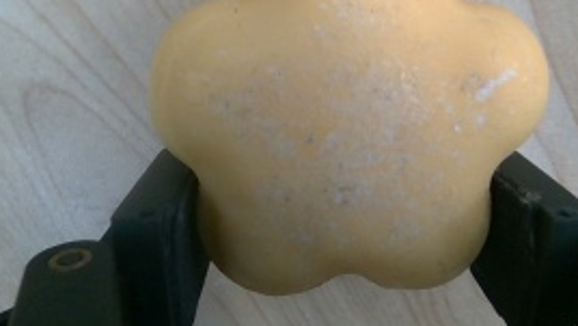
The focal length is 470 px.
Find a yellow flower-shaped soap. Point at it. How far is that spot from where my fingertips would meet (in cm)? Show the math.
Where the fingertips would meet: at (344, 184), depth ≈ 11.2 cm
Yellow flower-shaped soap: at (350, 87), depth ≈ 6.5 cm
Forward = object depth - fingertip depth = 6.5 - 11.2 = -4.7 cm
Right of the fingertips ≈ -0.3 cm
Down from the fingertips ≈ -1.6 cm
Total distance = sqrt(forward^2 + right^2 + down^2) = sqrt((-4.7)^2 + (-0.3)^2 + (-1.6)^2) = 5.0 cm
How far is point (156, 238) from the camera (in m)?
0.065
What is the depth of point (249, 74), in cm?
6.5
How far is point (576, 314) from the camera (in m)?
0.070
